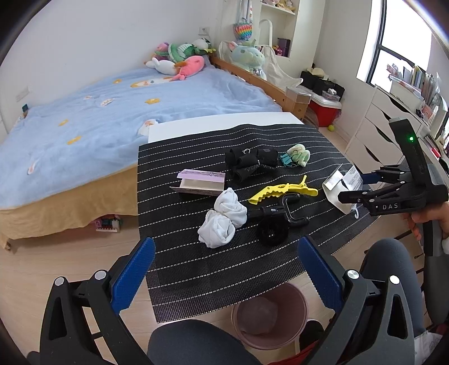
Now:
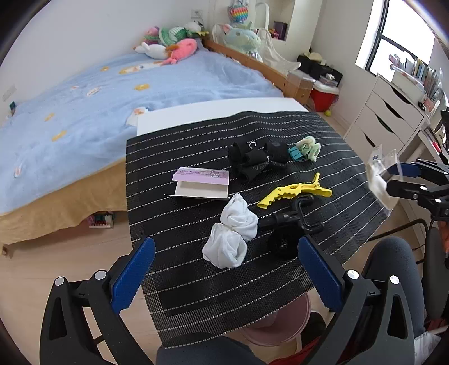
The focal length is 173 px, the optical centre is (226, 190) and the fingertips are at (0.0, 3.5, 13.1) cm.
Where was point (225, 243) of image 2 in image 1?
[216, 223]
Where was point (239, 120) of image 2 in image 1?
[238, 132]
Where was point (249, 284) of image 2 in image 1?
[239, 265]
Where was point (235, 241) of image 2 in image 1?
[225, 224]
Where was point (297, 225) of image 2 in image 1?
[283, 218]
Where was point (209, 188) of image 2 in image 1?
[208, 186]
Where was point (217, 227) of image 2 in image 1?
[211, 213]
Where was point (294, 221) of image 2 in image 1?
[281, 214]
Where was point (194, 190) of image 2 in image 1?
[195, 187]
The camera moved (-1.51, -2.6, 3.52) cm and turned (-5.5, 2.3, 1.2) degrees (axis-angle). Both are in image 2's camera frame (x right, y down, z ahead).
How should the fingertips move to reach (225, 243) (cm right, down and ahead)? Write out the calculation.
Same point in image 1: (216, 223)
Lens distortion: small
Corrected for the turn = (216, 223) rotated by (5.5, -2.3, -1.2) degrees = (210, 206)
Shift in y = 206 − 243 = -37 px
Pixels from centre = 206 − 190 = 16 px
Depth = (focal length × move down − pixels from centre × move ahead) / shift = (173 × (-2.6) − 16 × 3.52) / (-37) = (-449.8 − 56.32) / (-37) = -506.12 / (-37) = 13.7 cm
Right of the camera = (x − centre x) × depth / focal length = (225 − 226) × 13.7 / 173 = -0.1 cm
Down from the camera = (y − centre y) × depth / focal length = (243 − 190) × 13.7 / 173 = 4.2 cm
From the fingertips = (right, down, depth) − fingertips = (-0.1, 4.2, 13.7) − (0.0, 3.5, 13.1) = (-0.1, 0.7, 0.6) cm
Between the fingers? yes
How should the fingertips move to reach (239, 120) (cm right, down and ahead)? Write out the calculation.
Same point in image 1: (238, 132)
Lens distortion: small
Corrected for the turn = (238, 132) rotated by (5.5, -2.3, -1.2) degrees = (230, 113)
Shift in x = 230 − 239 = -9 px, too small to triangulate
Depth ≈ 29.5 cm
Right of the camera ≈ 2.4 cm
Down from the camera ≈ -12.6 cm
From the fingertips = (right, down, depth) − fingertips = (2.4, -12.6, 29.5) − (0.0, 3.5, 13.1) = (2.4, -16.1, 16.4) cm
Between the fingers? no
